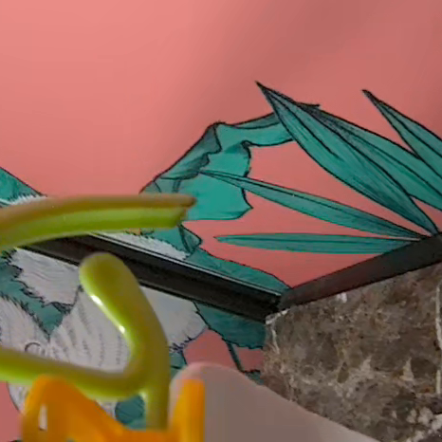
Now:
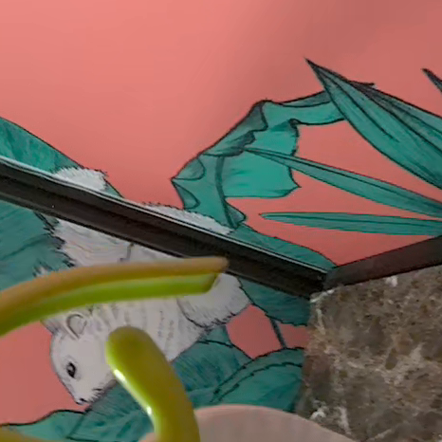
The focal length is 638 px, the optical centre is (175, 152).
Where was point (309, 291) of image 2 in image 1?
[264, 313]
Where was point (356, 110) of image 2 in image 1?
[303, 131]
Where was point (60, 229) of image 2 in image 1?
[17, 257]
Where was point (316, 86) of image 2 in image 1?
[265, 108]
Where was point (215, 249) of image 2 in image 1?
[172, 274]
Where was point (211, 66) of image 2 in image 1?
[166, 90]
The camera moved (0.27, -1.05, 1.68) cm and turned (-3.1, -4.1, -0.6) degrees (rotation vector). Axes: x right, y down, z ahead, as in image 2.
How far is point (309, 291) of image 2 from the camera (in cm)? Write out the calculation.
Match in image 1: (264, 313)
Lens distortion: small, but non-square pixels can throw off triangulation
Depth by eye ≈ 71.8 cm
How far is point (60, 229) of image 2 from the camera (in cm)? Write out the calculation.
Match in image 1: (17, 257)
Lens distortion: small, but non-square pixels can throw off triangulation
Depth by eye ≈ 69.4 cm
